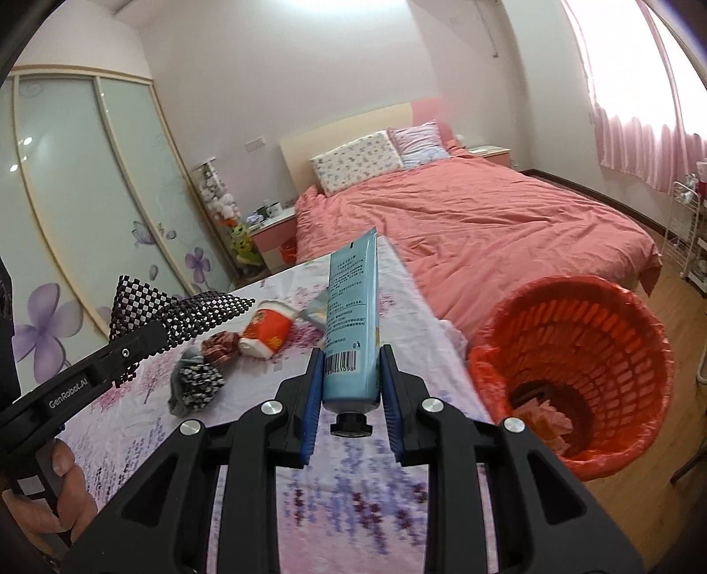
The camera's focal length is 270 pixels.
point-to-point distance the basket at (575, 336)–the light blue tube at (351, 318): 15.9 inches
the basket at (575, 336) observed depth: 12.5 inches
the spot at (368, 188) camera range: 70.6 inches
